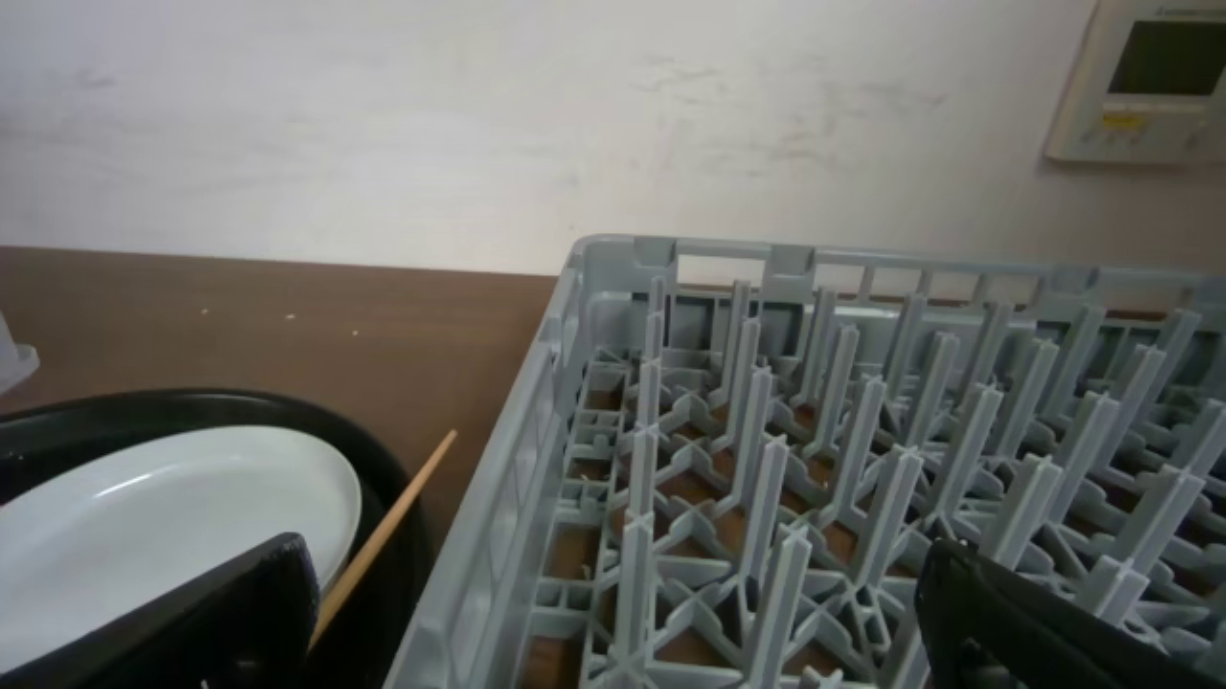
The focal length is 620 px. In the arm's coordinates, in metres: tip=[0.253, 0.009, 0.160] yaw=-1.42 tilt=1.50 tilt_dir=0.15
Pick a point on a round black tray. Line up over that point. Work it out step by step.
Round black tray: at (58, 437)
Going straight down, the gripper lands: below the image
Offset right in the image ≈ -0.331 m
Offset up in the image ≈ 0.231 m
Image right, in the arm's axes = (cos(yaw), sin(yaw)) = (cos(-1.42), sin(-1.42)) = (0.150, -0.989)
Image up, in the arm's axes = (-sin(yaw), cos(yaw)) = (0.989, 0.150)
Move = offset right × image right + offset up × image up = -0.331 × (0.150, -0.989) + 0.231 × (0.989, 0.150) = (0.179, 0.362) m
Target = tip + move = (0.253, 0.009) + (0.179, 0.362) = (0.432, 0.371) m
Distance to move = √(0.179² + 0.362²) = 0.404 m
Lined up to begin with (within 0.02 m)? 0.404 ≥ 0.02, so no
